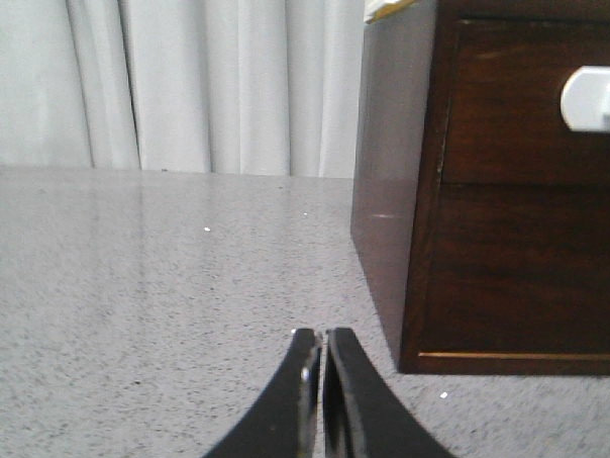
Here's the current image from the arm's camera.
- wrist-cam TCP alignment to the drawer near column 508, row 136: 9.8 cm right / 2.3 cm up
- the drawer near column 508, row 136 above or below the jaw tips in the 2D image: above
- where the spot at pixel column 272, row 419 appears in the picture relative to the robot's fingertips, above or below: below
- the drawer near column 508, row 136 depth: 25.9 cm
